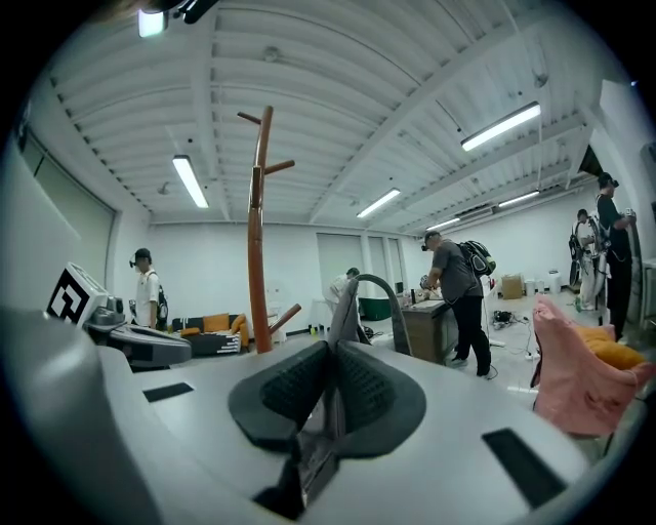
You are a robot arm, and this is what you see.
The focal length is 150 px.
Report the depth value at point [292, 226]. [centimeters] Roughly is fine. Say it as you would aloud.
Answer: four hundred seventy-six centimetres
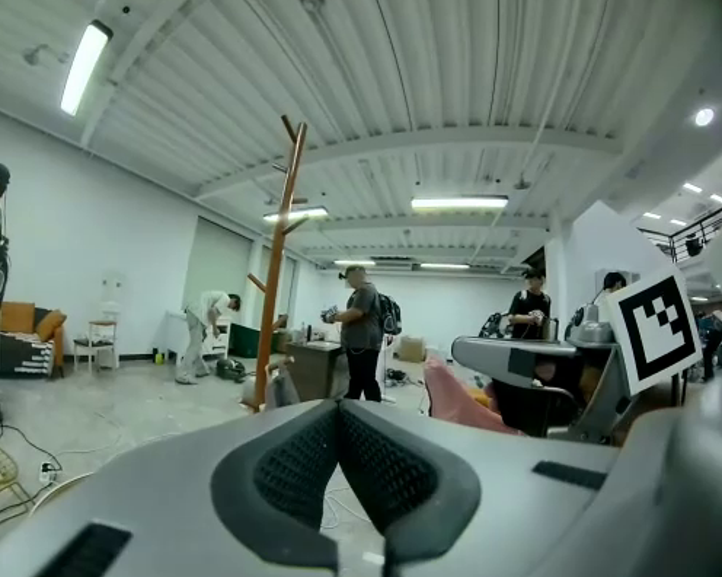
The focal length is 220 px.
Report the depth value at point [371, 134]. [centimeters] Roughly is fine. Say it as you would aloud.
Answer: two hundred fifty-two centimetres
